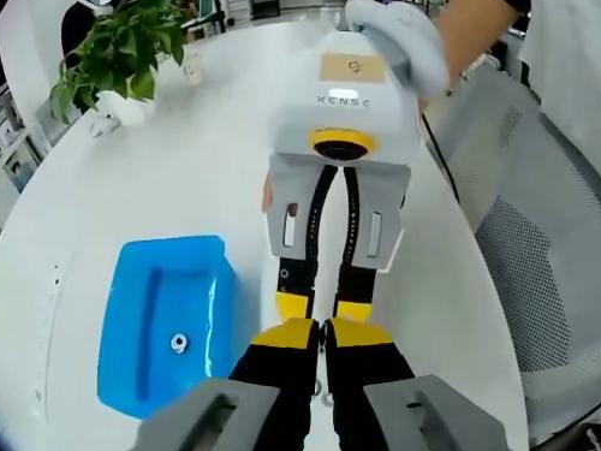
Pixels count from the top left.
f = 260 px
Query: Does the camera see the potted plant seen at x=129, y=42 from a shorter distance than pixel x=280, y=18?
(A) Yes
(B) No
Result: A
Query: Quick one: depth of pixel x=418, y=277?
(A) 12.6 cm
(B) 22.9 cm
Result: B
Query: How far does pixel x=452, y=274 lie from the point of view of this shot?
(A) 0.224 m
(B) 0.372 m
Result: A
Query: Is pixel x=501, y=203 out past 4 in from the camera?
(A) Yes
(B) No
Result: A
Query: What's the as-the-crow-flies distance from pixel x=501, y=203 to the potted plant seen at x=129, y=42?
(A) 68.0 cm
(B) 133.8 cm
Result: A
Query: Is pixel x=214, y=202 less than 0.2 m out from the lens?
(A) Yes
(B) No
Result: B
